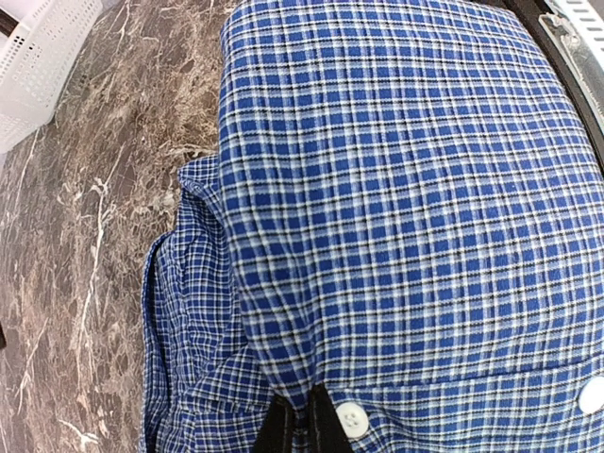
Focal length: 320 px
(1) From this vantage point, how far off is point (122, 74)?
Solution: About 312 mm.
(2) Check whether the distance from the camera to point (192, 114) is below 350 mm.
Solution: Yes.
(3) Which one is closer to the lens, point (166, 308) or point (152, 198), in this image?
Solution: Point (166, 308).
(4) Between point (444, 111) and point (172, 243), which is further from where the shot was taken?
Solution: Point (172, 243).
(5) Distance of point (400, 194) from camera < 50 mm?
Solution: No.
